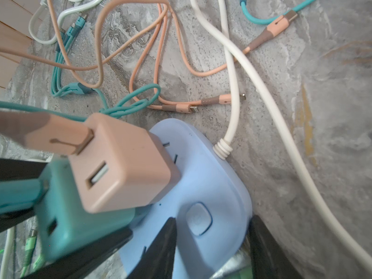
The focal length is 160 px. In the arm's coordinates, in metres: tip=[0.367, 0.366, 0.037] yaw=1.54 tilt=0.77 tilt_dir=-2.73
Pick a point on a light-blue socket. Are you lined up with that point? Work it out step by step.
Light-blue socket: pixel (209, 183)
Where the gripper would land if lowered vertically: (207, 225)
Error right in the image ≈ 0.002 m
Error up in the image ≈ 0.023 m
Image right, in the arm's axes = (cos(yaw), sin(yaw)) = (cos(1.54), sin(1.54)) = (0.031, 1.000)
Image up, in the arm's axes = (-sin(yaw), cos(yaw)) = (-1.000, 0.031)
Move = error right × image right + error up × image up = 0.002 × (0.031, 1.000) + 0.023 × (-1.000, 0.031) = (-0.023, 0.003) m
Goal = tip + move = (0.367, 0.366) + (-0.023, 0.003) = (0.344, 0.369) m
Length of the move = √((-0.023)² + 0.003²) = 0.023 m
Lined up (within 0.02 m)? 0.023 ≥ 0.02, so no
